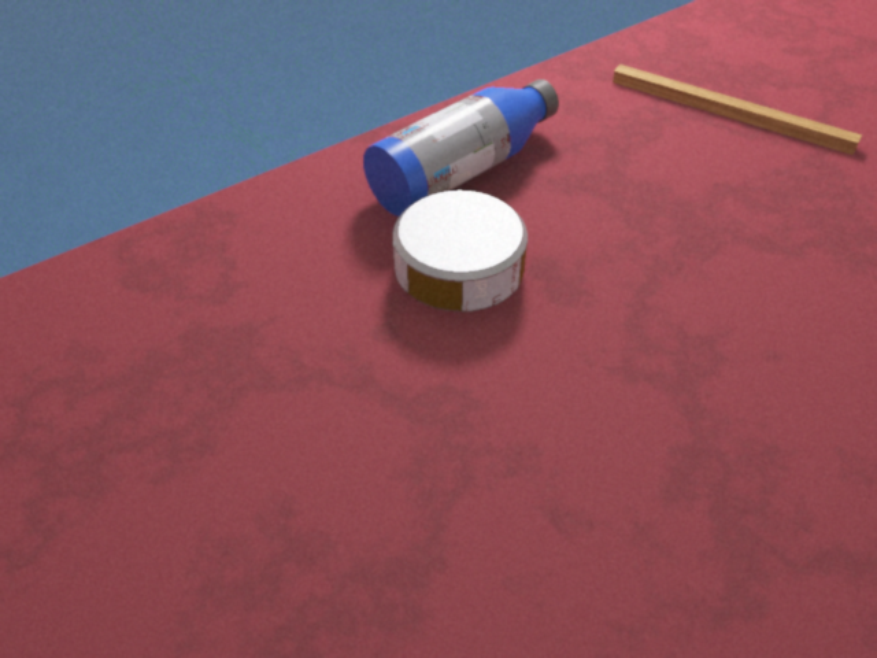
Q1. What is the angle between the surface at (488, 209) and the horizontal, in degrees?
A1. 0

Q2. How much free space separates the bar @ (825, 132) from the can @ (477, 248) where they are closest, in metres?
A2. 0.227

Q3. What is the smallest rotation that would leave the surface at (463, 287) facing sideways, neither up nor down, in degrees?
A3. 1

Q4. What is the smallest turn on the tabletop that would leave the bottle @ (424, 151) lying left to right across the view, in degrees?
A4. 42

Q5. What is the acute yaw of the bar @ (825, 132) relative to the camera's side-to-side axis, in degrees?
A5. 32

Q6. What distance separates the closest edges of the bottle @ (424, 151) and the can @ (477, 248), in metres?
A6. 0.010

